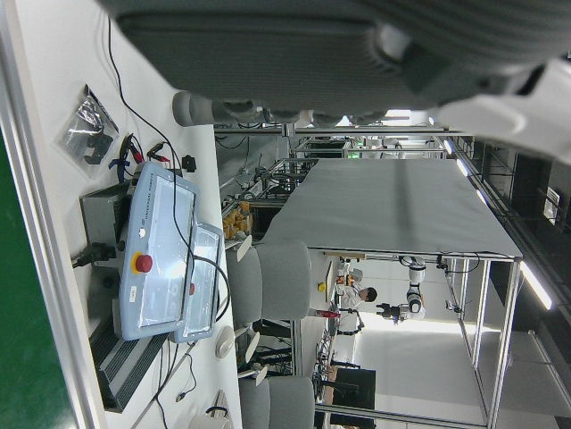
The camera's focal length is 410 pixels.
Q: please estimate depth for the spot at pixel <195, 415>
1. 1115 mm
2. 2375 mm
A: 1
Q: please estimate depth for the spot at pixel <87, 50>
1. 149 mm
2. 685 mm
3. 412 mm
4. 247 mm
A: 2
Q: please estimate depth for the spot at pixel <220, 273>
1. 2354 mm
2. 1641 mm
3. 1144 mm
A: 3
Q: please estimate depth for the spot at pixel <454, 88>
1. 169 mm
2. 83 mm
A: 2
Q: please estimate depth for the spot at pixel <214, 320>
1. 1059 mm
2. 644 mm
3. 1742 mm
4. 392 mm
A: 1
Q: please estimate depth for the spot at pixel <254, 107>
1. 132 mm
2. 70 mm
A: 1
